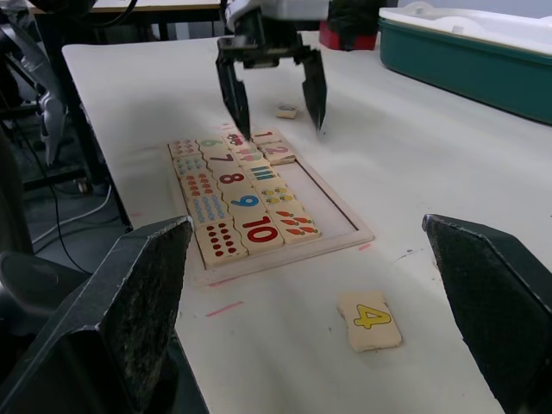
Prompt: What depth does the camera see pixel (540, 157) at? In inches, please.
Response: around 14.0 inches

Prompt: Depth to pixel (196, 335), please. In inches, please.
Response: around 7.1 inches

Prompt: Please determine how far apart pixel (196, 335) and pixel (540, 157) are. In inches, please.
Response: around 15.3 inches

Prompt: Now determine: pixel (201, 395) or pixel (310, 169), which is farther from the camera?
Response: pixel (310, 169)

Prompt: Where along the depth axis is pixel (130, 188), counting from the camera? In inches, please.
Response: around 11.4 inches

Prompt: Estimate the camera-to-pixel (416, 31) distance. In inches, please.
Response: around 20.0 inches

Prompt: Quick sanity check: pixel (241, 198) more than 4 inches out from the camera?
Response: yes

